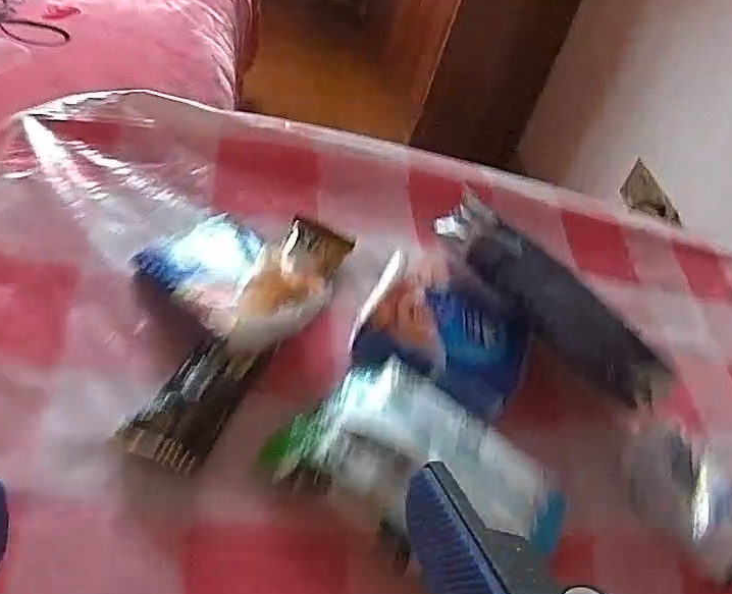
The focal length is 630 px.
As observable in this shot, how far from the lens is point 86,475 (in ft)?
0.63

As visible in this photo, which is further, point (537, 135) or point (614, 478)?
point (537, 135)

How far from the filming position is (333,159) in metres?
0.35

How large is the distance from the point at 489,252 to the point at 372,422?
0.331 ft

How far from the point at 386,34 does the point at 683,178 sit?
3.886 ft

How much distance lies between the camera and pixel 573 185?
4.673ft

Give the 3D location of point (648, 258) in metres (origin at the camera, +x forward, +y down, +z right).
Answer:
(0.419, -0.028, 0.207)

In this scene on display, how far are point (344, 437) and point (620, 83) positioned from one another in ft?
4.30

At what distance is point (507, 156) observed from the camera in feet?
5.69

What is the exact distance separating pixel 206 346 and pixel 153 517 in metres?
0.07

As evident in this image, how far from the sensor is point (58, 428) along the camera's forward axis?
0.656ft

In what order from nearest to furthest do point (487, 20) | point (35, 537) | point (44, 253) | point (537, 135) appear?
point (35, 537), point (44, 253), point (487, 20), point (537, 135)

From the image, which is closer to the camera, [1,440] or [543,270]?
[1,440]

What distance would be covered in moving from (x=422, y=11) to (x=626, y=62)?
0.63m

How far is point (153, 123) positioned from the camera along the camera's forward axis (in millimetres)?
327

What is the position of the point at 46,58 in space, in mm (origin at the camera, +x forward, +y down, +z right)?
(551, -253, -317)

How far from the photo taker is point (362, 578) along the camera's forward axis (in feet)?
0.67

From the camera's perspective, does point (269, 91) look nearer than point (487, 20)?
No

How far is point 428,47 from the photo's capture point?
5.204ft

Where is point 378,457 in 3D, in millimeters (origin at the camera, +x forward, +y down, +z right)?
(211, 55, 6)

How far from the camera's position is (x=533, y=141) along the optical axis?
161.6cm

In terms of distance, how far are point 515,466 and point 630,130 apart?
47.34 inches

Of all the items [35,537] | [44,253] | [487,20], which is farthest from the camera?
[487,20]
